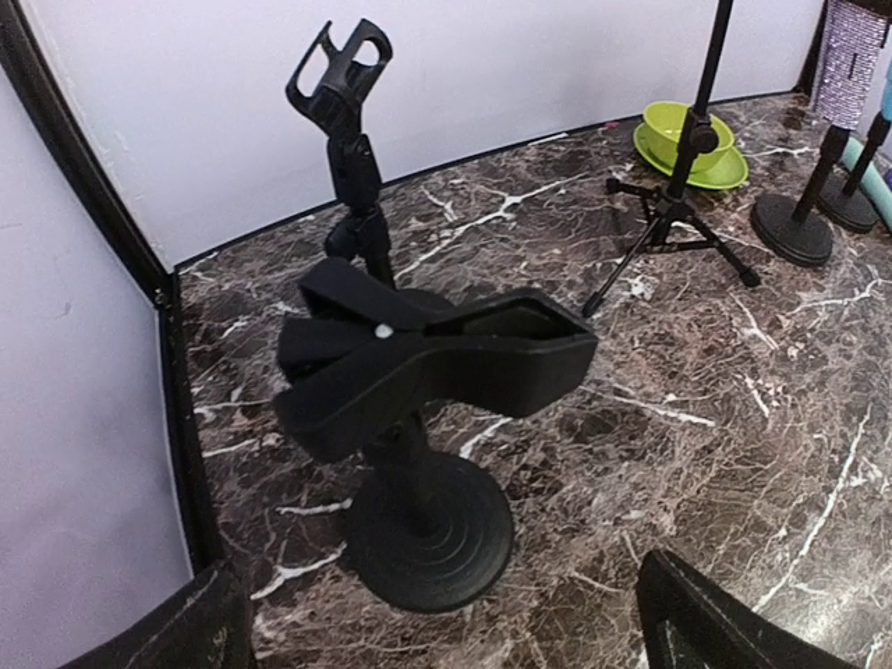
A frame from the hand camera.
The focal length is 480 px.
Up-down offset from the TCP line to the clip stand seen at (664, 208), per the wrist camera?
3.9 centimetres up
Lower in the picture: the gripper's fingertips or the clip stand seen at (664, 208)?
The gripper's fingertips
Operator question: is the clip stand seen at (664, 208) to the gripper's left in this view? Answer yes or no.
No
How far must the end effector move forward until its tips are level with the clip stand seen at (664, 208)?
30.9 centimetres
